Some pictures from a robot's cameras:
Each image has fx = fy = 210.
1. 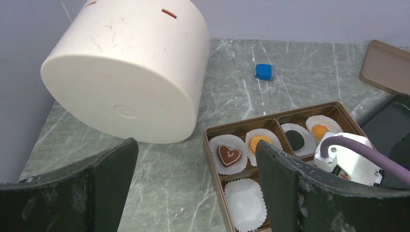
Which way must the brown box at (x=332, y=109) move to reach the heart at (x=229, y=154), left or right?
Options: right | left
left
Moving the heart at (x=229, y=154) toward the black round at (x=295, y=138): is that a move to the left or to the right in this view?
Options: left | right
right
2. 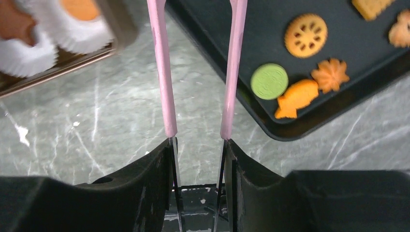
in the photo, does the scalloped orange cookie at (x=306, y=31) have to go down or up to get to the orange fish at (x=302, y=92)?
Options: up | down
down
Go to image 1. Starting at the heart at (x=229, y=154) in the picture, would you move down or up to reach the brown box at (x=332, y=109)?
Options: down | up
up
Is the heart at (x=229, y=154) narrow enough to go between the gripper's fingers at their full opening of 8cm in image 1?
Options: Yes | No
Yes
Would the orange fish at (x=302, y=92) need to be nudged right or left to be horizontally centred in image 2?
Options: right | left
left
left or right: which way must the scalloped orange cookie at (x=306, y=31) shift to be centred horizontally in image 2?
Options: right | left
left
